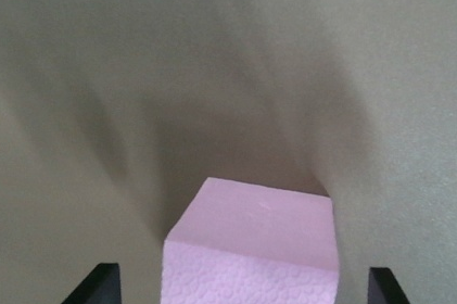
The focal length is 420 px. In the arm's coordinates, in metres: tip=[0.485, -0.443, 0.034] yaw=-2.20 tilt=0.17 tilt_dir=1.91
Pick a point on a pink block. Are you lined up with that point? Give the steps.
Pink block: pixel (248, 296)
Where the gripper would land: (245, 288)
Gap right in the picture ≈ 0.005 m
Gap up in the picture ≈ 0.011 m
Picture right, in the arm's axes = (cos(yaw), sin(yaw)) = (cos(-2.20), sin(-2.20)) = (-0.589, -0.808)
Picture up, in the arm's axes = (-sin(yaw), cos(yaw)) = (0.808, -0.589)
Move = gap right × picture right + gap up × picture up = 0.005 × (-0.589, -0.808) + 0.011 × (0.808, -0.589) = (0.006, -0.011) m
Goal = tip + move = (0.485, -0.443) + (0.006, -0.011) = (0.491, -0.454) m
Length of the move = √(0.006² + (-0.011)²) = 0.013 m
Lined up (within 0.02 m)? 0.013 < 0.02, so yes
